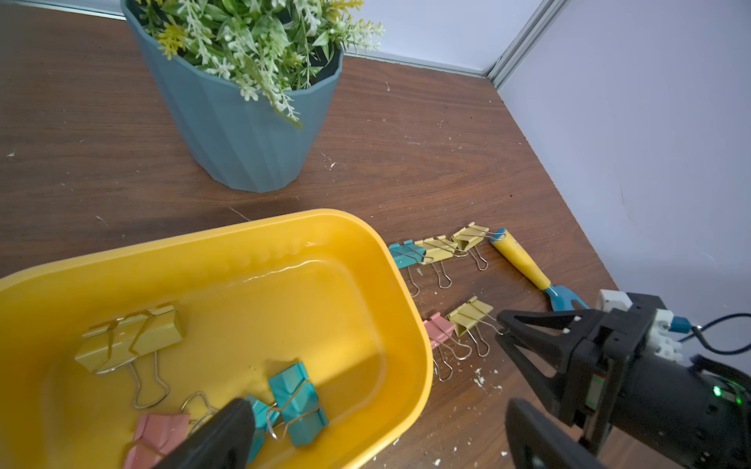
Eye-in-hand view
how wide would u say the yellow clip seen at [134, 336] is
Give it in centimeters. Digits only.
2.9
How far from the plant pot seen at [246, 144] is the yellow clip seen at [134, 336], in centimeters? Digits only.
14.4
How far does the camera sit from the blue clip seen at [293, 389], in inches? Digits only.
7.9
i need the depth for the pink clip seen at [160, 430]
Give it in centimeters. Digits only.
16.5
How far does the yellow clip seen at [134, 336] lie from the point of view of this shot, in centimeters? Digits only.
17.4
